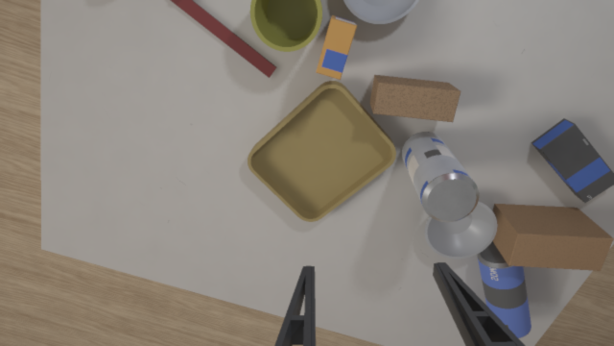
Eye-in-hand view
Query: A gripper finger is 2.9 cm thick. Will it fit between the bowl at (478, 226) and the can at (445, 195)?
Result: yes
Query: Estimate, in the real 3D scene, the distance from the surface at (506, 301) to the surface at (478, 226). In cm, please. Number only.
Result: 10.4
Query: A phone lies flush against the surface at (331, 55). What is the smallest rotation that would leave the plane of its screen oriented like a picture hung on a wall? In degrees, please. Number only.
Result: 90
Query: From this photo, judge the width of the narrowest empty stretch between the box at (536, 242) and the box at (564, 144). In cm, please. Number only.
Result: 1.8
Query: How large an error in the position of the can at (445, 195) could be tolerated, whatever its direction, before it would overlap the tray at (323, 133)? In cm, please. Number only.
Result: 1.0
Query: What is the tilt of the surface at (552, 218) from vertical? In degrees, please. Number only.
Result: 0
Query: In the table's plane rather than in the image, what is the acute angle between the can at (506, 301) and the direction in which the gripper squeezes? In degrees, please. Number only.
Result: 74
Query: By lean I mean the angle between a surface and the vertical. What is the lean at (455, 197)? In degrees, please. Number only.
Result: 90
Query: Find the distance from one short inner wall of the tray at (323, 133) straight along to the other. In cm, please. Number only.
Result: 14.9
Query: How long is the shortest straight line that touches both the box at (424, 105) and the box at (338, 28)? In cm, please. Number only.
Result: 4.2
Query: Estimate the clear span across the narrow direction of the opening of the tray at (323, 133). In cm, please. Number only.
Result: 12.1
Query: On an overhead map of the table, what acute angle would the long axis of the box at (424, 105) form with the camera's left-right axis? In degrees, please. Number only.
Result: 5
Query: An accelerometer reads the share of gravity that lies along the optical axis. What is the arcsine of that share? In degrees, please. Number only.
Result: 66
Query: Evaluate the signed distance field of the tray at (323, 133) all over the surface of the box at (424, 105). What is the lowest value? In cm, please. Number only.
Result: 0.9
